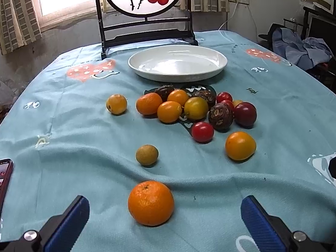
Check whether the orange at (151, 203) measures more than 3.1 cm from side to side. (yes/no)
yes

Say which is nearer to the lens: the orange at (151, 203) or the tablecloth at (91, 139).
the orange

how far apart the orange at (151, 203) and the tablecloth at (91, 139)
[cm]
about 17.1 cm

